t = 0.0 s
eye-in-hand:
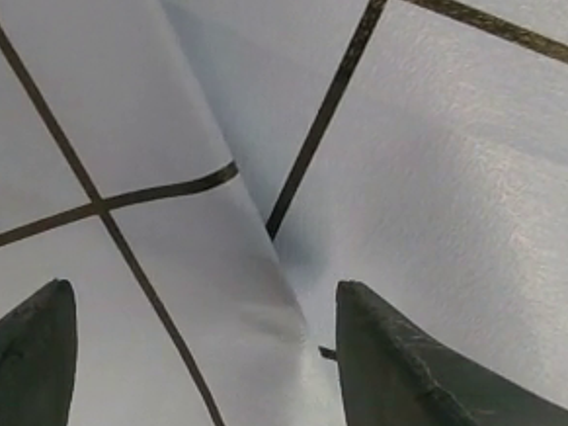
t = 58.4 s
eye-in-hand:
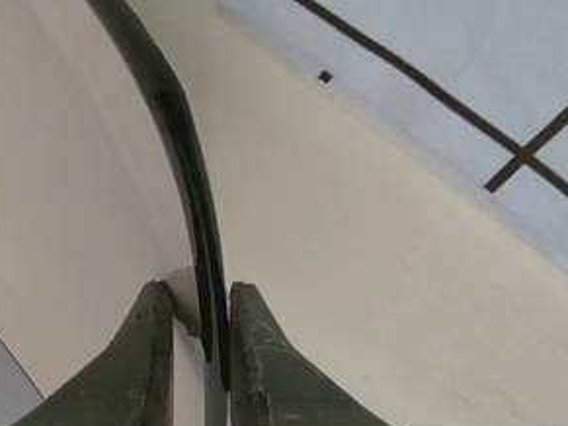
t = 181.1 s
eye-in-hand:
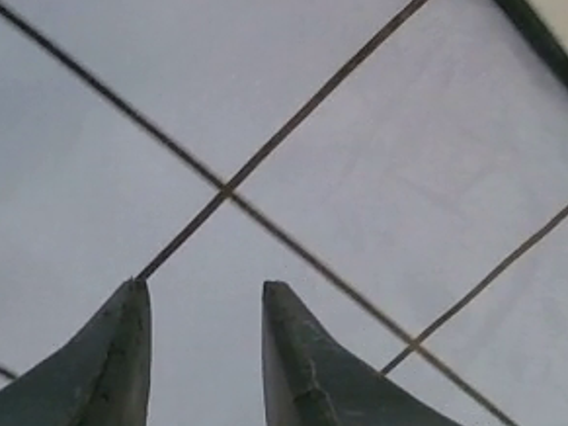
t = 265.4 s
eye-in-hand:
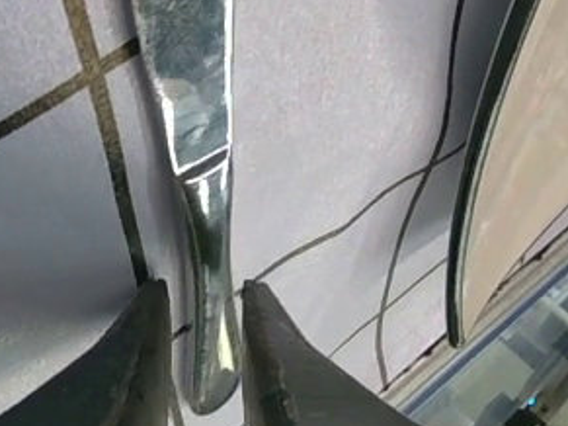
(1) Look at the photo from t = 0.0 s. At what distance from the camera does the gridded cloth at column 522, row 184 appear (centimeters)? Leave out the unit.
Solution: 15.0
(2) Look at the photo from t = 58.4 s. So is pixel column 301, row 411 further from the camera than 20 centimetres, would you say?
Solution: No.
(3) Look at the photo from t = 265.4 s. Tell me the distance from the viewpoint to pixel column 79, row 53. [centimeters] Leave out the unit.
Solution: 9.4
